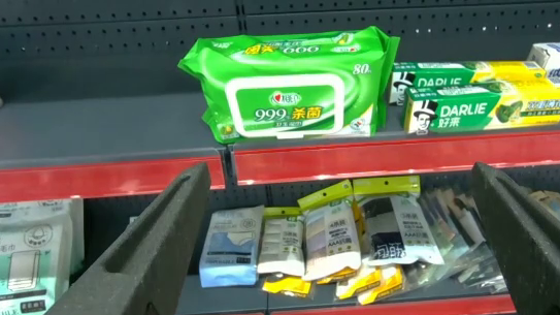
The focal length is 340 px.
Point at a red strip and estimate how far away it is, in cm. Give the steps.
Location: (124, 179)
Opposite edges: (102, 163), (104, 197)
Apparent size = sqrt((104 - 102)^2 + (197 - 163)^2) = 34 px
Actual size ≈ 4.0 cm
Depth = focal length * actual size / apparent size = 340 * 4.0 / 34 = 40.0 cm
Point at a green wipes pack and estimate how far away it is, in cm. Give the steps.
Location: (294, 86)
Opposite edges: (204, 91), (388, 80)
Apparent size = sqrt((388 - 204)^2 + (91 - 80)^2) = 184 px
Actual size ≈ 18.2 cm
Depth = focal length * actual size / apparent size = 340 * 18.2 / 184 = 33.6 cm
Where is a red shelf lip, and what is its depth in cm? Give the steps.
Location: (445, 154)
Opposite edges: (438, 138), (440, 171)
Apparent size = sqrt((440 - 438)^2 + (171 - 138)^2) = 33 px
Actual size ≈ 4.0 cm
Depth = focal length * actual size / apparent size = 340 * 4.0 / 33 = 41.2 cm
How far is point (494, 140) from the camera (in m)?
0.407
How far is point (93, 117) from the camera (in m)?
0.444
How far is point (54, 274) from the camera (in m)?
0.672
